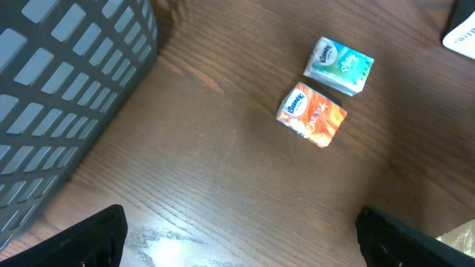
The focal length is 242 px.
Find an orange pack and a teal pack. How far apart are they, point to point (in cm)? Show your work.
Orange pack: at (312, 114), depth ≈ 29.8 cm
Teal pack: at (341, 65), depth ≈ 30.6 cm
Difference across the image ≈ 7.4 cm
Depth difference = 30.6 - 29.8 = 0.8 cm
Straight-line distance = sqrt(difference across the image^2 + depth difference^2) = sqrt(7.4^2 + 0.8^2) = 7.4 cm
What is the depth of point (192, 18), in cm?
34.0
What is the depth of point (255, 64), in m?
0.333
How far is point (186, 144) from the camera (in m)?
0.316
